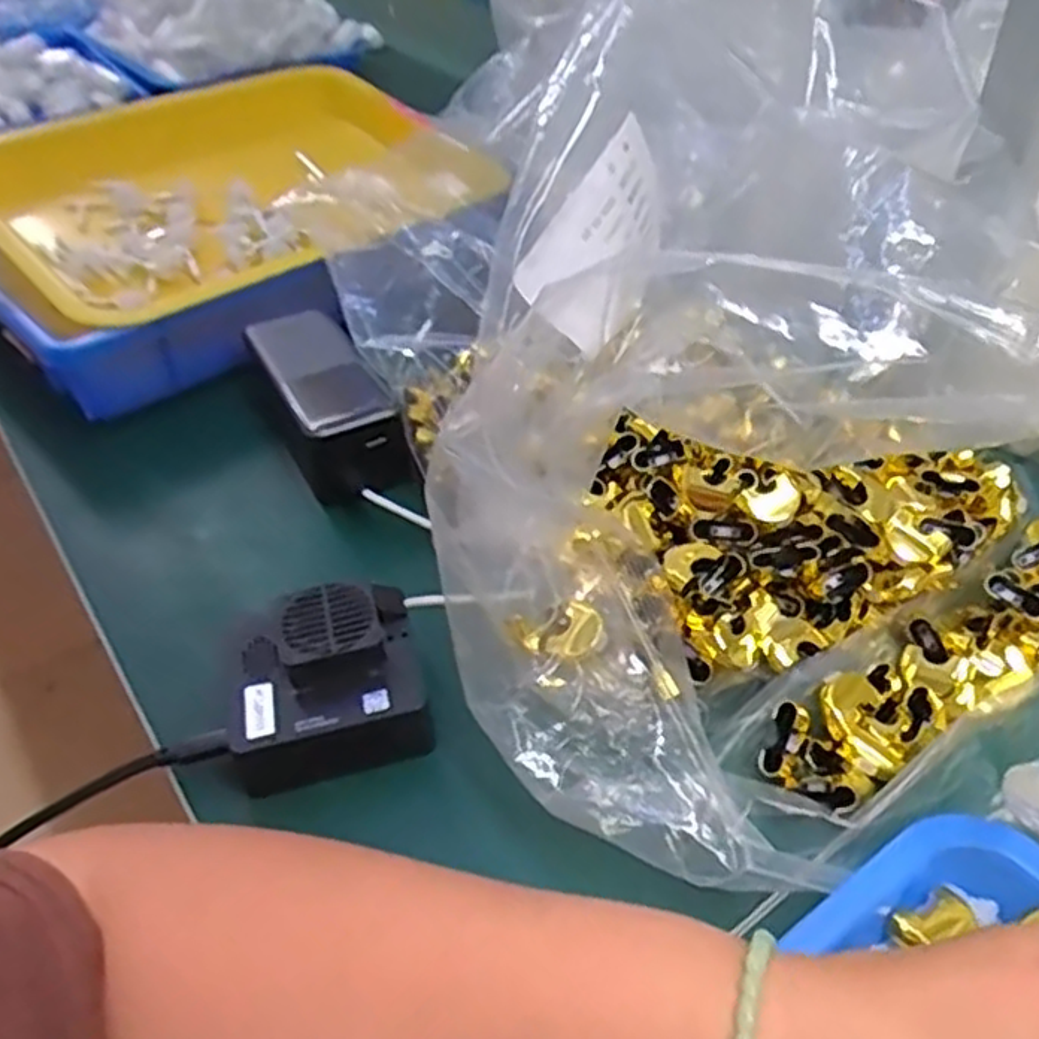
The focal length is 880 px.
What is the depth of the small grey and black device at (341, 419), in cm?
51.4
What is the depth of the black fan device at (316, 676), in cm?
37.0
